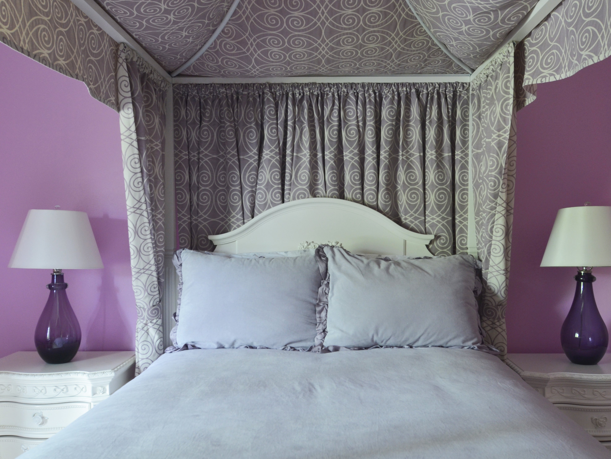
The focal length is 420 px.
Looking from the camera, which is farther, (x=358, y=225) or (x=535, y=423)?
(x=358, y=225)

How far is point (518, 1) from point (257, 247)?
1628mm

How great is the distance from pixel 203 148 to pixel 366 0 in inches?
45.8

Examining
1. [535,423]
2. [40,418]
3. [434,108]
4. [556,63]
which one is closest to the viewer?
[535,423]

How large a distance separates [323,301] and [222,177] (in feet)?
3.18

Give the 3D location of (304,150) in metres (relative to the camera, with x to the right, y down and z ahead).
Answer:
(-0.01, -0.45, 2.38)

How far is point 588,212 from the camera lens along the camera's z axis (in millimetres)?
1897

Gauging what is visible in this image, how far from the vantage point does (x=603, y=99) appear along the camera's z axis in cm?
230

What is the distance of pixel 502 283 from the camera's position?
199cm

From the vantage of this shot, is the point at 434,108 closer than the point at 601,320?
No

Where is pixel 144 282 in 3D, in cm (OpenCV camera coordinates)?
(-78, 26, 207)

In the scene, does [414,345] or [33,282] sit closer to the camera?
[414,345]

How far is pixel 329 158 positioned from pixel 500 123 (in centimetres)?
90

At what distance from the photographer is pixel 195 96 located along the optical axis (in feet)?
7.93

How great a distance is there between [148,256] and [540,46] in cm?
197

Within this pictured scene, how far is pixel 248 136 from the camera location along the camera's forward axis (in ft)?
7.91

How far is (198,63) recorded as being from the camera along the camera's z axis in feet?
7.36

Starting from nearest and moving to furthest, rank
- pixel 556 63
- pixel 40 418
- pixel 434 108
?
pixel 556 63 < pixel 40 418 < pixel 434 108

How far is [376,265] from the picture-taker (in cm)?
196

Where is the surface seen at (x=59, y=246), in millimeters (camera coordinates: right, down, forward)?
(-1151, 79, 2008)

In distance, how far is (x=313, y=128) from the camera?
2.41 meters

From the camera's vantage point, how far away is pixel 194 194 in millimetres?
2424

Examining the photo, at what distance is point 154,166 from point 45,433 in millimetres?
1331
